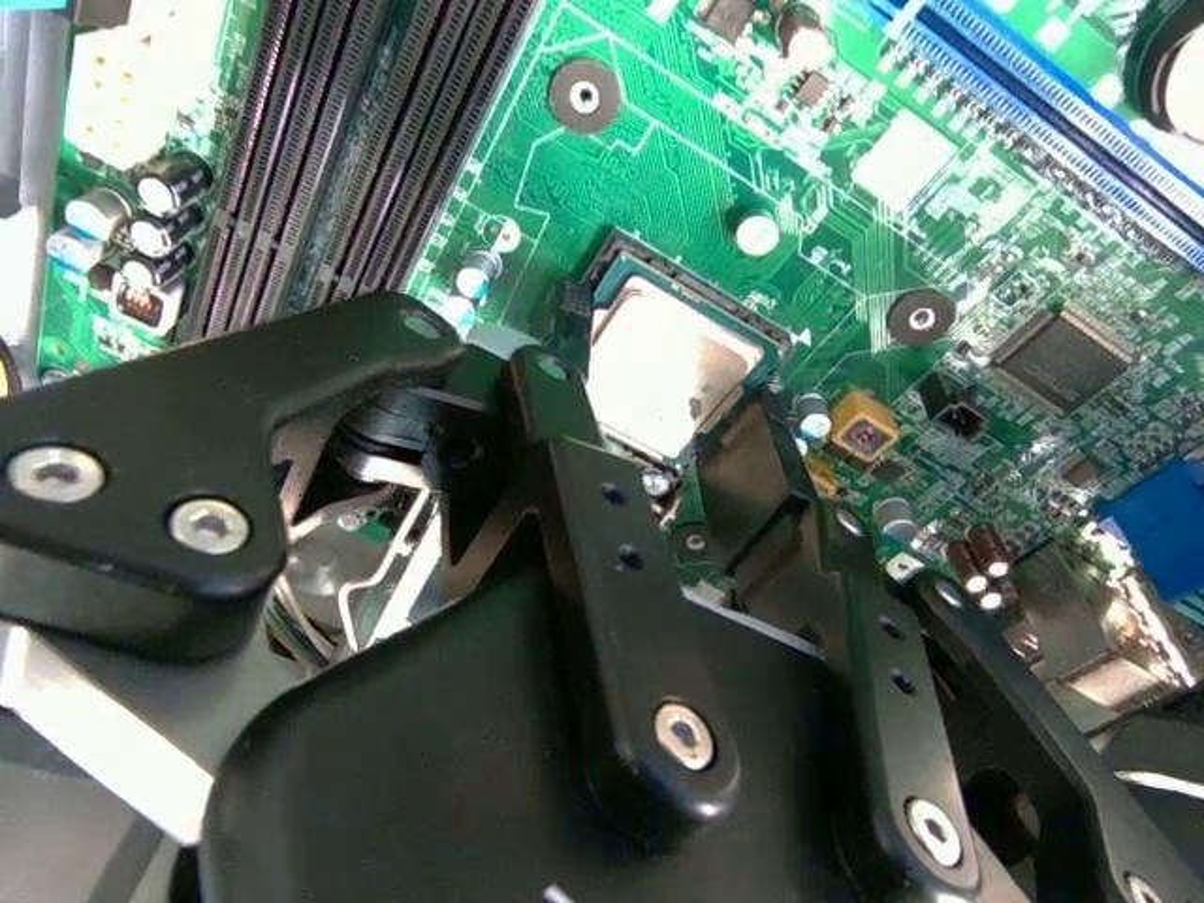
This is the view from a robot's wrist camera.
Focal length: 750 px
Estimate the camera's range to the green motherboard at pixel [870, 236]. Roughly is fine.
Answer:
0.13 m.
